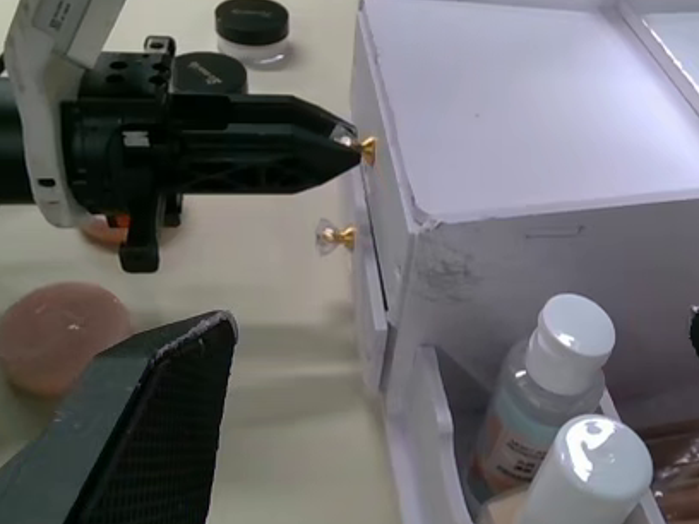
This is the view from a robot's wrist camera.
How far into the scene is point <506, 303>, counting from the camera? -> Along the camera's viewing axis, point <506, 303> is 23.3 cm out.
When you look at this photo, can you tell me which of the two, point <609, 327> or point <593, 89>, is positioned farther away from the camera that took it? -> Of point <609, 327> and point <593, 89>, the camera is farther from point <593, 89>.
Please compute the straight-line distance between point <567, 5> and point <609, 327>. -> The distance separating point <567, 5> and point <609, 327> is roughly 18.9 cm.
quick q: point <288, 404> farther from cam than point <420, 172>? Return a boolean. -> True
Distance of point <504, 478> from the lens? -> The distance between the lens and point <504, 478> is 22.5 cm.
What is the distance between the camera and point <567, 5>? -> The distance from the camera to point <567, 5> comes out to 31.0 cm.
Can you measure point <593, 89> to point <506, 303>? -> The segment joining point <593, 89> and point <506, 303> has a length of 10.0 cm.
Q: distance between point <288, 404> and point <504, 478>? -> The distance separating point <288, 404> and point <504, 478> is roughly 9.8 cm.
